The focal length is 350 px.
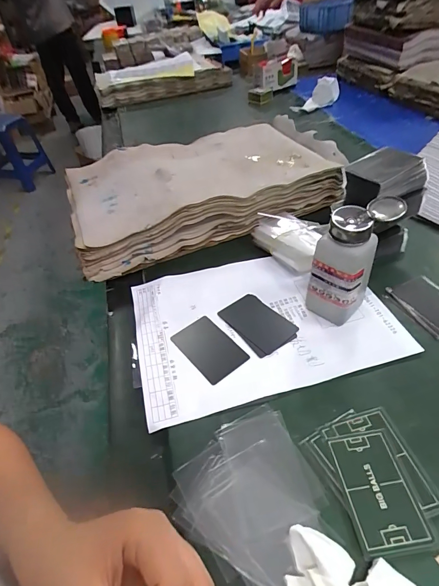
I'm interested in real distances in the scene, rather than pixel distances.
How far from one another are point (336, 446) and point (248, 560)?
113 millimetres

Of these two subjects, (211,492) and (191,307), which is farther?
(191,307)

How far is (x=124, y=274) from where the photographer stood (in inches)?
19.63

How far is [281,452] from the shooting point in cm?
30.5

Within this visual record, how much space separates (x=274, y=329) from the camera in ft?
1.322

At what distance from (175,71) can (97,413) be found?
3.981ft

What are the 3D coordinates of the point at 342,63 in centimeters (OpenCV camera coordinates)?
(41.5, -77.5, 116.6)

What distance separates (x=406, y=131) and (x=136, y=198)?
691 mm

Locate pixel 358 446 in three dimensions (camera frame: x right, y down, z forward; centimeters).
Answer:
(12.0, 13.3, 30.0)

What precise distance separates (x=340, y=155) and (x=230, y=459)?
52.5cm

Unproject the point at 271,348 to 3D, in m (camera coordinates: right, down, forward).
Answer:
(0.058, 0.062, 0.387)

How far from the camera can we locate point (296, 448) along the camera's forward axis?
0.307m

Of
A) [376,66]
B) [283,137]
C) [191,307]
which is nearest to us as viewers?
[191,307]

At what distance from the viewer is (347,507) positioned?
0.887ft

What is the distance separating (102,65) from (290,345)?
58.91 inches

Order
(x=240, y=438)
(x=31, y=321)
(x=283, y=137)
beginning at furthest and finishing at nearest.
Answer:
(x=31, y=321), (x=283, y=137), (x=240, y=438)

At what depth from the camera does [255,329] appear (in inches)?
16.06

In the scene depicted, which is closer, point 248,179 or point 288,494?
point 288,494

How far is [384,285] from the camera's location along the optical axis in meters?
0.442

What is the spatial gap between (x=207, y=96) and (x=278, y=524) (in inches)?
51.33

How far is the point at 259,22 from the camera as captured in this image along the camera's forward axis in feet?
5.578

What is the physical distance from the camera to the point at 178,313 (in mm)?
431

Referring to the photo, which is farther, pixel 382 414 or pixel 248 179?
pixel 248 179
